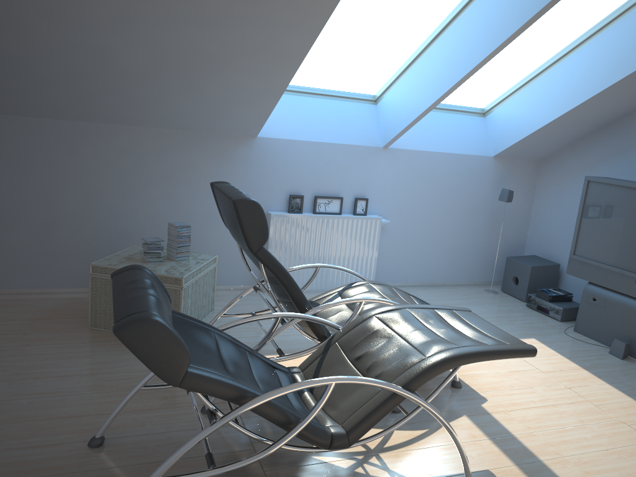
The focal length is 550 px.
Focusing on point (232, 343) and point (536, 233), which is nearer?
point (232, 343)

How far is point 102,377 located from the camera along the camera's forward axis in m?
3.46

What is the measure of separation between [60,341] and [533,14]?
13.0 ft

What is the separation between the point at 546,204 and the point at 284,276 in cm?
424

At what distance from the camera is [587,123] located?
549cm

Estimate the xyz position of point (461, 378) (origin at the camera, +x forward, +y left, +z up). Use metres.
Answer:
(3.95, -1.03, -1.01)

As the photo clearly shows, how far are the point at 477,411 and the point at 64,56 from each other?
358 cm

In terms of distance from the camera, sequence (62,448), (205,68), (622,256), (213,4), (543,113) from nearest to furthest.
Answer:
1. (62,448)
2. (213,4)
3. (205,68)
4. (622,256)
5. (543,113)

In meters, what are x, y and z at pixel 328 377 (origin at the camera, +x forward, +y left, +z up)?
(2.28, -0.05, -0.58)

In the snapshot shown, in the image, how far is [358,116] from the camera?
566 cm

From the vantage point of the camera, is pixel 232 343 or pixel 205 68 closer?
pixel 232 343

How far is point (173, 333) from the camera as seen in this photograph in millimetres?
2035

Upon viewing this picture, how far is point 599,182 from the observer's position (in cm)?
502

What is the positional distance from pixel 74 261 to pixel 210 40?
2400mm

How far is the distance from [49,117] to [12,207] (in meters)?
0.82

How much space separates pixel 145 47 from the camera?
368 centimetres

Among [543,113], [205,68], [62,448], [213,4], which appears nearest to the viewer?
[62,448]

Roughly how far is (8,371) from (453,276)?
4.57 m

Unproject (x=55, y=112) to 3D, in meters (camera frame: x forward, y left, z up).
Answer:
(4.43, 2.11, 1.01)

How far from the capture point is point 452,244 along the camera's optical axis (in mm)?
6235

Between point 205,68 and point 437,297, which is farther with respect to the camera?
point 437,297

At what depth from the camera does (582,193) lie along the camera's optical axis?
5157 mm

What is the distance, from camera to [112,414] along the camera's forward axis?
2774mm
